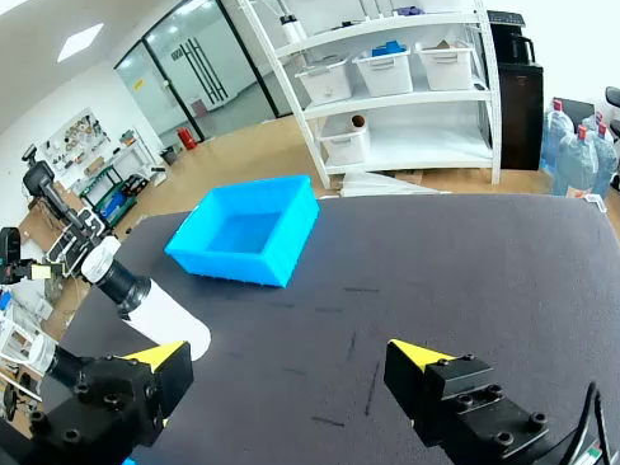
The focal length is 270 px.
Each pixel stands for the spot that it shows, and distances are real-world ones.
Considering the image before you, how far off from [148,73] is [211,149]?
78.56 inches

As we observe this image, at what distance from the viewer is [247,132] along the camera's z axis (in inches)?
145.69

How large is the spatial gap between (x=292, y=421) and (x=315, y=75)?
4.732ft

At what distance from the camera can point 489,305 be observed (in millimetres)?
239

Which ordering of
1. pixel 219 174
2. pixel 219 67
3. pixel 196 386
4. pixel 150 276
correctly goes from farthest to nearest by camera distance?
pixel 219 67, pixel 219 174, pixel 150 276, pixel 196 386

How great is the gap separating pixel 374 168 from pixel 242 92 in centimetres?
296.9

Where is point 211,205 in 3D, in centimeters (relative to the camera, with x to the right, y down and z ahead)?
(-19.6, -5.7, 51.2)

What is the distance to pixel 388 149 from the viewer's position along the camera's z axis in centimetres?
155.3

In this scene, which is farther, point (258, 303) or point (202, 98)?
point (202, 98)

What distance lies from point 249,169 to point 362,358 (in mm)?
2642

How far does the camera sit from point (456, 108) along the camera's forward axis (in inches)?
54.09

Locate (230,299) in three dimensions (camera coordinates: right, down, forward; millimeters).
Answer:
(-121, 101, 389)

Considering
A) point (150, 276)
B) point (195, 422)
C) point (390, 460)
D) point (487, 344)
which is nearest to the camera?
point (390, 460)

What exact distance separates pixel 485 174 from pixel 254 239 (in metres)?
1.432

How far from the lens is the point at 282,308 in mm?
343

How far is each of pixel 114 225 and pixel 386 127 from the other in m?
3.805

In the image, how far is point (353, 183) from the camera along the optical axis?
4.989ft

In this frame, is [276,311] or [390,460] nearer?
[390,460]

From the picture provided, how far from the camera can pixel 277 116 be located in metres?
3.625

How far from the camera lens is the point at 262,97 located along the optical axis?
3.514m

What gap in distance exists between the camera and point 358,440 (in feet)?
0.633

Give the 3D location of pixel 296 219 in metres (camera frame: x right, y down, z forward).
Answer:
(-0.019, -0.019, 0.387)

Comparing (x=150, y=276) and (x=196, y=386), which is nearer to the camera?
(x=196, y=386)
